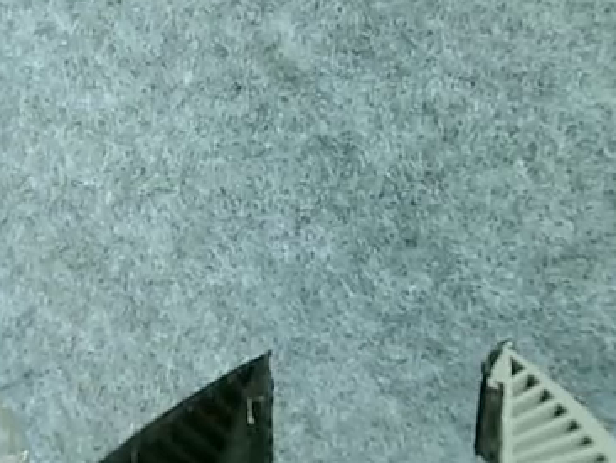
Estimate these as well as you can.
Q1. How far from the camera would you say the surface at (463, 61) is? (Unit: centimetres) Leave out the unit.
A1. 17.7

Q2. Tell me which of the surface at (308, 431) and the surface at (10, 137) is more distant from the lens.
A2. surface at (10, 137)

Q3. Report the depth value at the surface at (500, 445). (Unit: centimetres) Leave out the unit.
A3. 10.3

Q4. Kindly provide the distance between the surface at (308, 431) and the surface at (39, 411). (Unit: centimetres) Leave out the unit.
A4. 7.5

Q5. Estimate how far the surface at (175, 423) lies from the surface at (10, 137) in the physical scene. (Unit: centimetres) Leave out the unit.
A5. 13.8

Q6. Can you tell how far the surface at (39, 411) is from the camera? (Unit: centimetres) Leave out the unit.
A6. 19.9

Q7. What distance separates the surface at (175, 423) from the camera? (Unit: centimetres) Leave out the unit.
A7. 11.1

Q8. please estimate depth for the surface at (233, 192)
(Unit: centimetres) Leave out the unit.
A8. 19.2

